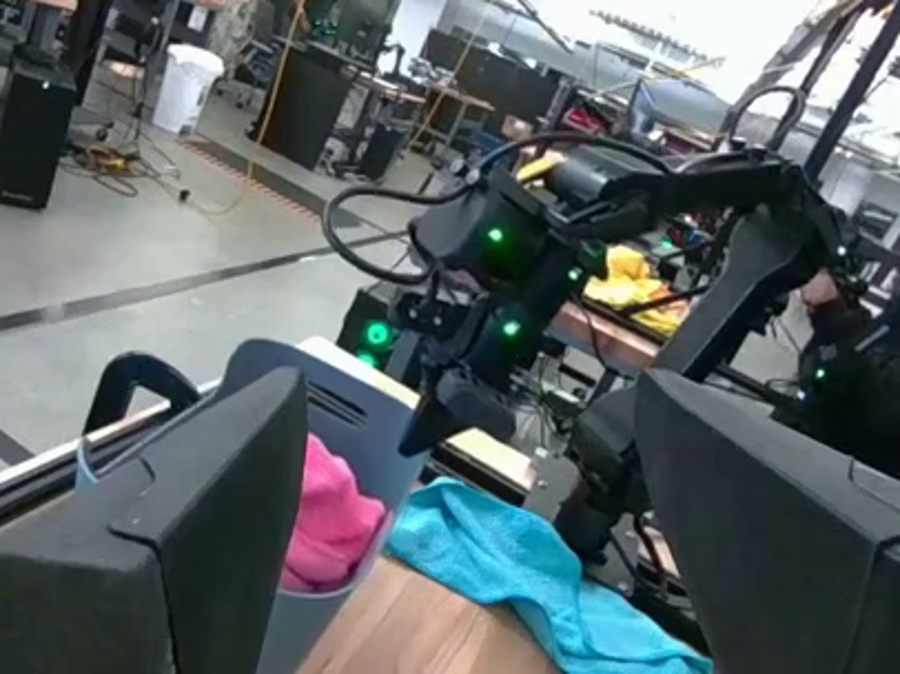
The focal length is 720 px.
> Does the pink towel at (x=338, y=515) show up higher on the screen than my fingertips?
no
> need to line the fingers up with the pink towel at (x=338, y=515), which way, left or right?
left
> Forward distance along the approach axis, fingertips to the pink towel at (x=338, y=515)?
around 33.4 cm
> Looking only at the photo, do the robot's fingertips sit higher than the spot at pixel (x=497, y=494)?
yes
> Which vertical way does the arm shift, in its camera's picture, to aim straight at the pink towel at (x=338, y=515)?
down
